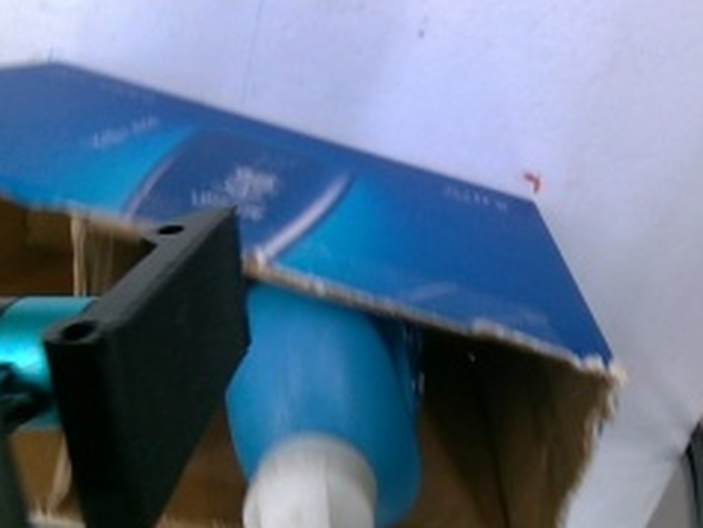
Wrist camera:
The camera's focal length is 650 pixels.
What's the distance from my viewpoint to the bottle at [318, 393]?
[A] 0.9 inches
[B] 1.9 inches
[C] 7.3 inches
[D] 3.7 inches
C
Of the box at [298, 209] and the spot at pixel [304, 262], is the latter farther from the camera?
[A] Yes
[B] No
B
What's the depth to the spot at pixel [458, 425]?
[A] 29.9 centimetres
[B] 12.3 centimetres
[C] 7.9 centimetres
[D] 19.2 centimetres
A
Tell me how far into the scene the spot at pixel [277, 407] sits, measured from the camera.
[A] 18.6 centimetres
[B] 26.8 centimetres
A
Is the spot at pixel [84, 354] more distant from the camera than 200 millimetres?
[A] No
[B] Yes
A
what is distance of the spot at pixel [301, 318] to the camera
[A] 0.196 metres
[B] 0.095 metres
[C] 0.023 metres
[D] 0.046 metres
A
